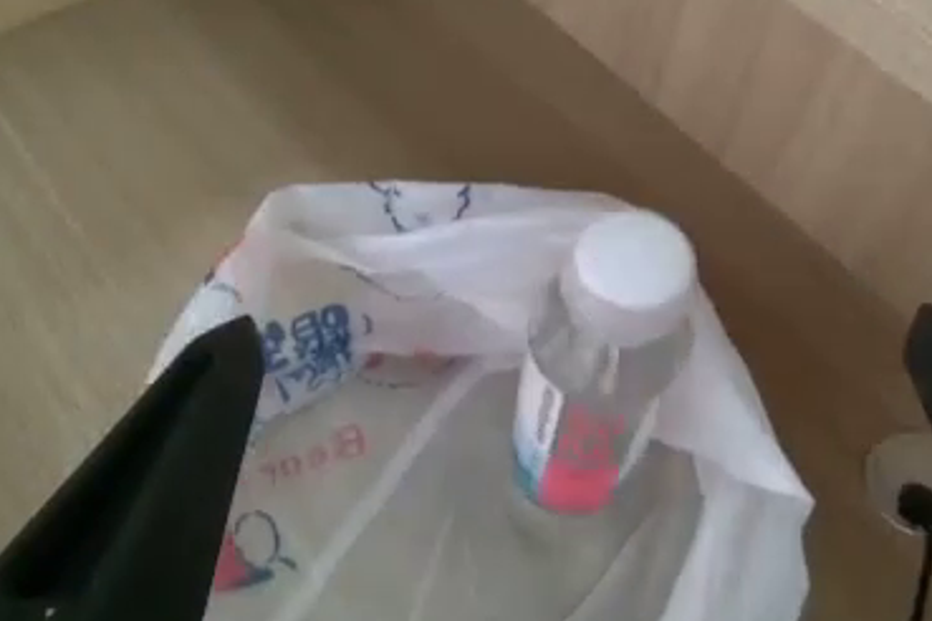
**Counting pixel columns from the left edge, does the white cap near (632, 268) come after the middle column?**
Yes

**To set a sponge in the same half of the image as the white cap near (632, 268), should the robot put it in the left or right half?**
Right

